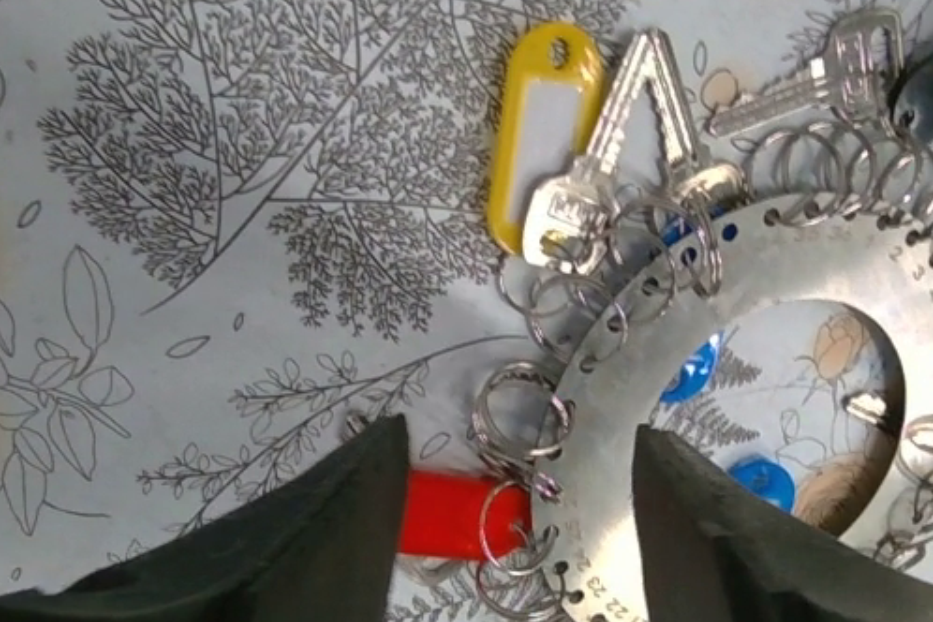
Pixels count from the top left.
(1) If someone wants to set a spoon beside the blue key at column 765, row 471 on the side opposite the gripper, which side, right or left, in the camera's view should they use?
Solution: right
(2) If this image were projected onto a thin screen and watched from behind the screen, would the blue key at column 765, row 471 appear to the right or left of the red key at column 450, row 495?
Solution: left
